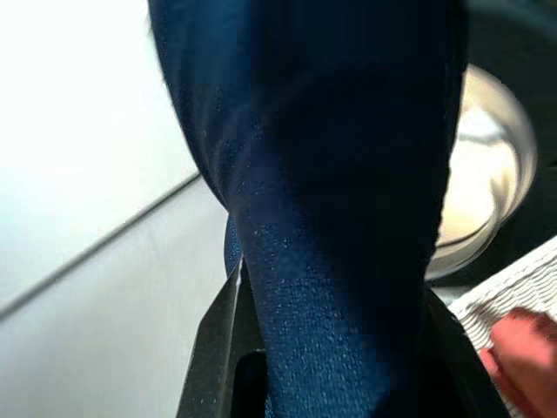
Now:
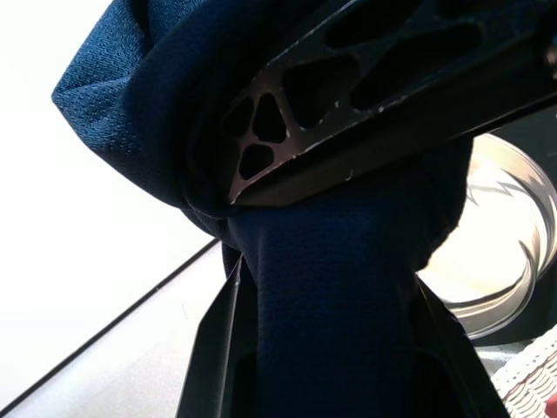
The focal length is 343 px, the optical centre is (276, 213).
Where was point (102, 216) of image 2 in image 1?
[68, 147]
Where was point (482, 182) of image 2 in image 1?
[464, 125]
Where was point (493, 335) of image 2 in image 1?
[452, 275]
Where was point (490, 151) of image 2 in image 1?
[477, 93]
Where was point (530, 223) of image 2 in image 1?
[503, 170]
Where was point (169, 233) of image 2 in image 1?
[140, 171]
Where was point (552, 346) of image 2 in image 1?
[503, 283]
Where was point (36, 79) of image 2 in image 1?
out of view
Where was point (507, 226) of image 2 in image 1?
[481, 172]
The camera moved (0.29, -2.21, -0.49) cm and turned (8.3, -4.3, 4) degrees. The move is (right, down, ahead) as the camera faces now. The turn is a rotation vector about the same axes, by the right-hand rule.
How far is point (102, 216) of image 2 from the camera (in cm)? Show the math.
In image 1: (68, 147)
Lens distortion: small
Without the rotation = (68, 147) rotated by (-8.3, 4.3, -4) degrees = (102, 212)
Shift in y = 212 - 216 = -4 px, too small to triangulate
Depth ≈ 157.3 cm
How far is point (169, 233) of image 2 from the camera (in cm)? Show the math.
In image 1: (140, 171)
Lens distortion: small
Without the rotation = (140, 171) rotated by (-8.3, 4.3, -4) degrees = (169, 230)
Shift in y = 230 - 233 = -3 px, too small to triangulate
Depth ≈ 173.3 cm
